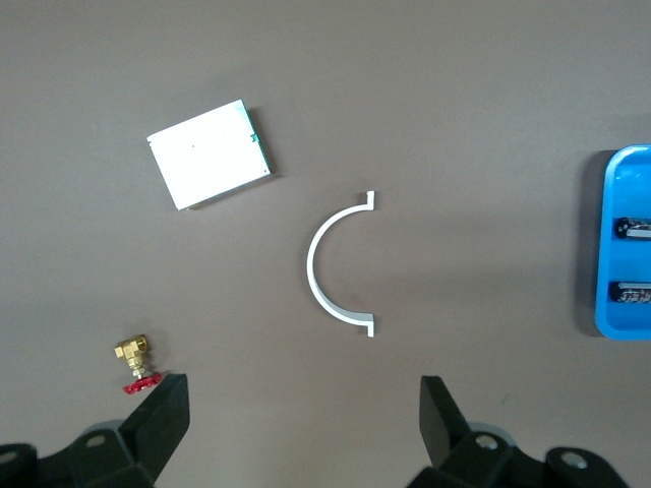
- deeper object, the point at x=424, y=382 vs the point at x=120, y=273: The point at x=120, y=273.
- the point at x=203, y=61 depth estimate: 51.9 cm.
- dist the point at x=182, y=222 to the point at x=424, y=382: 47.9 cm.
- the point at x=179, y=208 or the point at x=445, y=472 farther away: The point at x=179, y=208.
